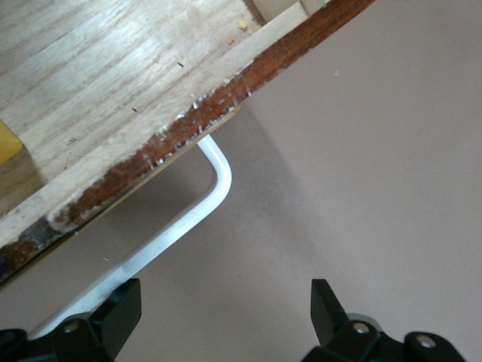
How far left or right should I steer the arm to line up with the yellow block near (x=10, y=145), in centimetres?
For the yellow block near (x=10, y=145): 16.9cm to the left.
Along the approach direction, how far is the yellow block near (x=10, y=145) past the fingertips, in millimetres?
66mm.
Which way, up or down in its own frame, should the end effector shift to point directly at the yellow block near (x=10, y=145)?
To aim directly at the yellow block near (x=10, y=145), the end effector must shift, in its own frame, up.
